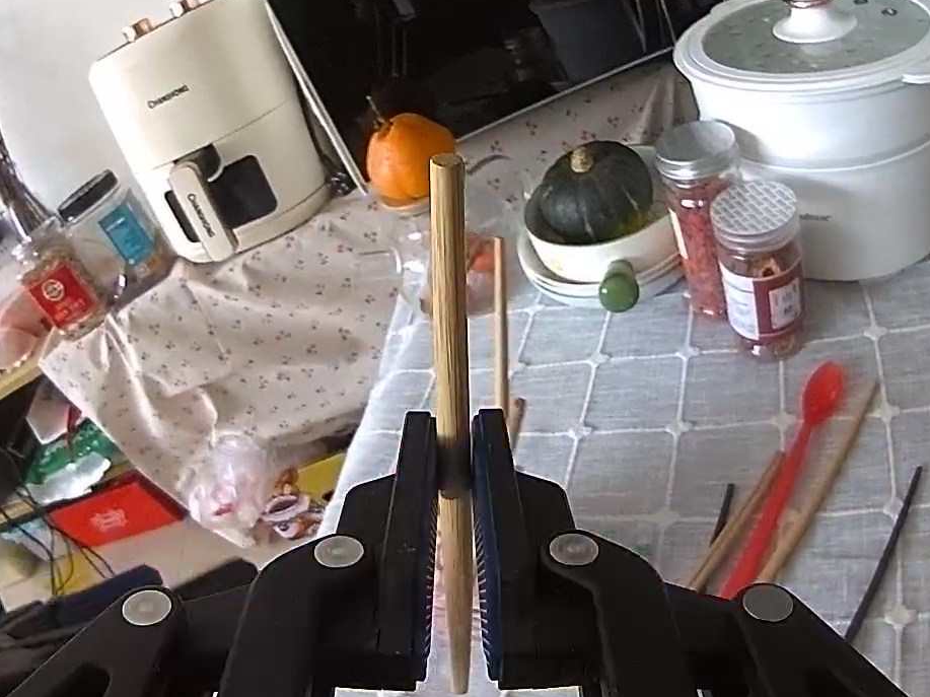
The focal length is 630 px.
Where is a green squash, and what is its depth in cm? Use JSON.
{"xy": [596, 194], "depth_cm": 49.2}
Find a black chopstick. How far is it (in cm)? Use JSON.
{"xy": [896, 533], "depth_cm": 26.2}
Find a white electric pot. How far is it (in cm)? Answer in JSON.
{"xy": [834, 79], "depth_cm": 31.8}
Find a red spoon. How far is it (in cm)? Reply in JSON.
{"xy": [821, 391], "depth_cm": 35.5}
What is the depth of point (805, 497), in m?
0.31
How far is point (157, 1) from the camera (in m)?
0.79
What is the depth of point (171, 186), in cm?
61.0
